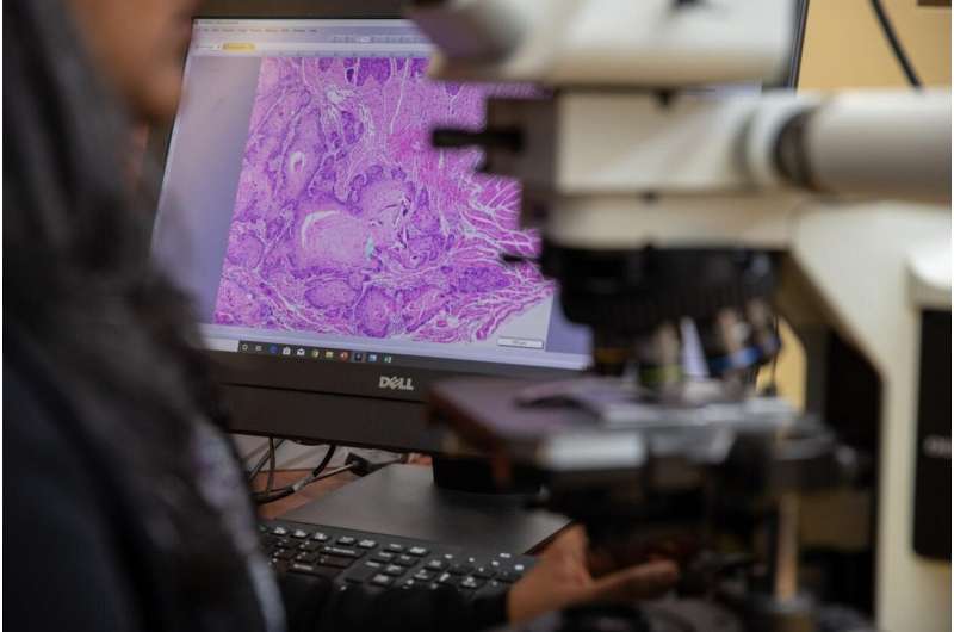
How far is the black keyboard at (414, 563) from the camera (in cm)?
130.9
